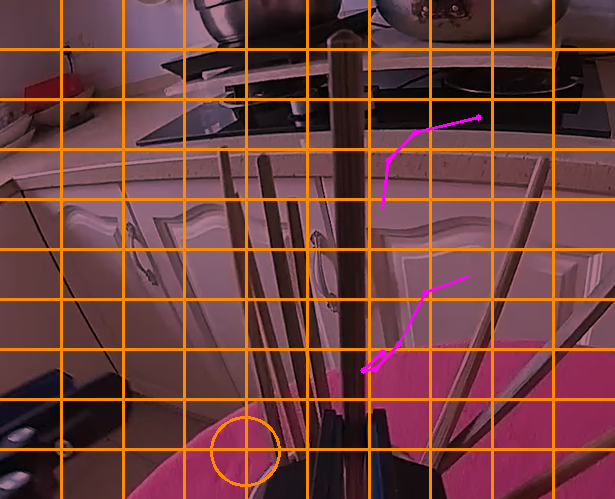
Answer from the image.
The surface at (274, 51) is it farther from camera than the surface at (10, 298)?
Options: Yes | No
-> No
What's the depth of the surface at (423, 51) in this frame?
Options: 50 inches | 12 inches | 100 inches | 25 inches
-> 25 inches
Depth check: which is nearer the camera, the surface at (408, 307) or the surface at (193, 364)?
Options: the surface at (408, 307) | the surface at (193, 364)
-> the surface at (408, 307)
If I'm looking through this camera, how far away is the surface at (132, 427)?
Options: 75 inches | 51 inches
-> 51 inches
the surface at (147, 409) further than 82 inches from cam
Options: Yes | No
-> No
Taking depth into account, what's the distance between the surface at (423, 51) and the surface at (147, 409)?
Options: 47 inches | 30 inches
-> 47 inches
